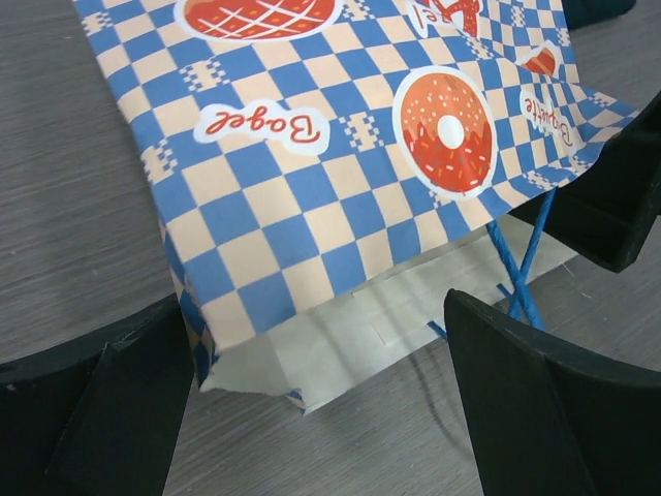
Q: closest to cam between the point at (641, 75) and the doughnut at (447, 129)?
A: doughnut at (447, 129)
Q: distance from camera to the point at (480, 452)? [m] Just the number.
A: 0.114
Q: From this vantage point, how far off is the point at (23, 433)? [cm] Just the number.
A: 6.1
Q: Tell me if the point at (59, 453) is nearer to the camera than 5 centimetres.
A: No
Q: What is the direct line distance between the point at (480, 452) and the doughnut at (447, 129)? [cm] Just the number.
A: 10.4
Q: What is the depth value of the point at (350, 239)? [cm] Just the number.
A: 11.8
